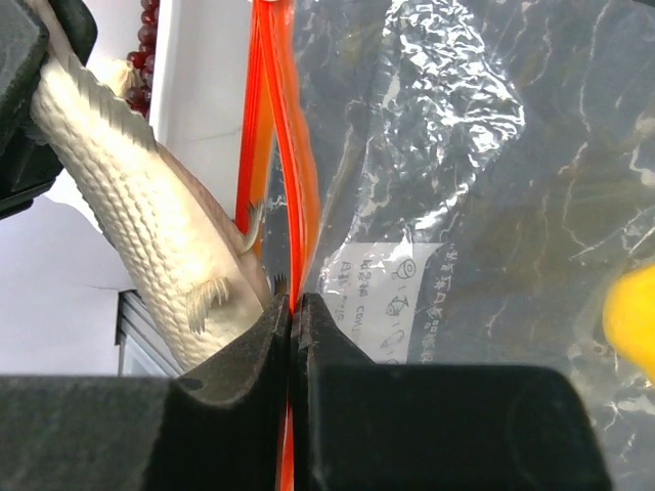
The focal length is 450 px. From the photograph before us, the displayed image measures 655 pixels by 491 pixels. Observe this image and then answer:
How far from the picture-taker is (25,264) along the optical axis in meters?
0.599

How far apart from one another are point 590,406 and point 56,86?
4.98 inches

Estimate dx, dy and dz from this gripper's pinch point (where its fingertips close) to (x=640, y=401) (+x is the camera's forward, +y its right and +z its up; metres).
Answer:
(0.104, 0.189, -0.070)

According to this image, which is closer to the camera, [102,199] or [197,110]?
[102,199]

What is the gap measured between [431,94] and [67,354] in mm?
662

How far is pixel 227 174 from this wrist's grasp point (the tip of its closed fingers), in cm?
27.6

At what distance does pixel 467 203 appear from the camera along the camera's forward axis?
1.049 ft

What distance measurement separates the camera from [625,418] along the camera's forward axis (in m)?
0.258

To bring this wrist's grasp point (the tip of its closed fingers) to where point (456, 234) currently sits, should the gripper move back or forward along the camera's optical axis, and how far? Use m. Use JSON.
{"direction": "forward", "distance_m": 0.177}

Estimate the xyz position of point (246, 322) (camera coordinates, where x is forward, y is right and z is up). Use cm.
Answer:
(14.2, -2.6, -2.5)

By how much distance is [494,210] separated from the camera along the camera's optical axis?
305 mm

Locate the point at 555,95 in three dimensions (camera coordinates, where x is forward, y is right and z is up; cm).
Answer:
(27.6, 14.1, 9.3)

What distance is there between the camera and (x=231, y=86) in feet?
1.218

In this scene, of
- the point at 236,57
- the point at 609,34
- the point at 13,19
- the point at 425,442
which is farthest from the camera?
the point at 236,57

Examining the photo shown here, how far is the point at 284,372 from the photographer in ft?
0.377

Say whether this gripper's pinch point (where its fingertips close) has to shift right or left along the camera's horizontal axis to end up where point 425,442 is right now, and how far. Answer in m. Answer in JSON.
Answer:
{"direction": "right", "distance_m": 0.018}

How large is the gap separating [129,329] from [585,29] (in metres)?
0.711

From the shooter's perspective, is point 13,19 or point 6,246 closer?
point 13,19

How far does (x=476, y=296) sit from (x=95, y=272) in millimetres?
587

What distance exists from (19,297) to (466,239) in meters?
0.609

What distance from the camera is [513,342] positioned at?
0.984ft

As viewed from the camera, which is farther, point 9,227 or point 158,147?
point 9,227

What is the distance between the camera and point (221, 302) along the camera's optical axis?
0.135m

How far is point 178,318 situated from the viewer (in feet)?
0.457

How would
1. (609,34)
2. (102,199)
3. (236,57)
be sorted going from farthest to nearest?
(236,57) > (609,34) > (102,199)

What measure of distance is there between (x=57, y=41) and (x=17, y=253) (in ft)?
1.968

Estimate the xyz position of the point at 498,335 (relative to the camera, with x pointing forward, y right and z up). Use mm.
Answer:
(306, 118, -62)
